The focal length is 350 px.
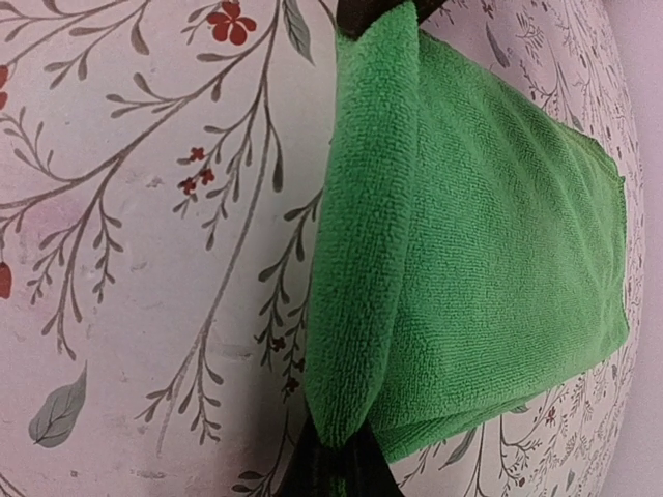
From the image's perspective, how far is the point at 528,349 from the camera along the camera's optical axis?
13.1 cm

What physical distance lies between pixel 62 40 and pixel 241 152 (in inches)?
2.42

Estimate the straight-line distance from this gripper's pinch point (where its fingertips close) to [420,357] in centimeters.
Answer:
3.1

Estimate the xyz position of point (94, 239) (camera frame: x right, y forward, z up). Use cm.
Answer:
(-5.6, 7.0, 0.2)

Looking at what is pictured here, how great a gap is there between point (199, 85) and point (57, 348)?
0.250 feet

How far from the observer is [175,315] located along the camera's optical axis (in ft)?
0.262

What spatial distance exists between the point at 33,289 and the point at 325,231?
0.072 meters

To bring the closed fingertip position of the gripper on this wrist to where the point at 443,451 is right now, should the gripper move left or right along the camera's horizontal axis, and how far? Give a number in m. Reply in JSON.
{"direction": "right", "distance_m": 0.046}

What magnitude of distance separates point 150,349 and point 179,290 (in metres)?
0.017

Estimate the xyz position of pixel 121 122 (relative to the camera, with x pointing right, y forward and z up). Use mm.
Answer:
(-52, 73, 31)

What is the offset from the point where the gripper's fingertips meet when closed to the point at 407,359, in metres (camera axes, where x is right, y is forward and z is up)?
(0.020, 0.002, 0.020)

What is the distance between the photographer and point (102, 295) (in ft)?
0.232

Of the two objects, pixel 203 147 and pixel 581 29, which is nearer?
pixel 203 147

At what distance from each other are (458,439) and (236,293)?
11.6cm

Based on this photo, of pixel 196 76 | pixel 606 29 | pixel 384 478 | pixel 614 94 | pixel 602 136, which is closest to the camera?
pixel 384 478

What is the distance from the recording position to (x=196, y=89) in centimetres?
8.3

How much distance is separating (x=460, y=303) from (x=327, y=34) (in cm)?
10.0

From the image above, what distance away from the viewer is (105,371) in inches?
2.75

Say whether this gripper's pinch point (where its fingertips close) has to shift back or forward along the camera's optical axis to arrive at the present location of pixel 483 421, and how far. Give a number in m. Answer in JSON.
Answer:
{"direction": "forward", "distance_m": 0.044}

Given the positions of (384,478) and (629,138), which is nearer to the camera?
(384,478)

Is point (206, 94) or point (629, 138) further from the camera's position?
point (629, 138)

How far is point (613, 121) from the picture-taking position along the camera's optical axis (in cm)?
28.0

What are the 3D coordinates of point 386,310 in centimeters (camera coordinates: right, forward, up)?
(1.2, 7.9, -1.4)

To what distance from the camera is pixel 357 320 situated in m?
0.075

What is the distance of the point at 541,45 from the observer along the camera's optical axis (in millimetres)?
191

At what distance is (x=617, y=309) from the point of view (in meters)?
0.224

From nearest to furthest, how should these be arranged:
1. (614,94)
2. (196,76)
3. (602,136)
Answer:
(196,76), (602,136), (614,94)
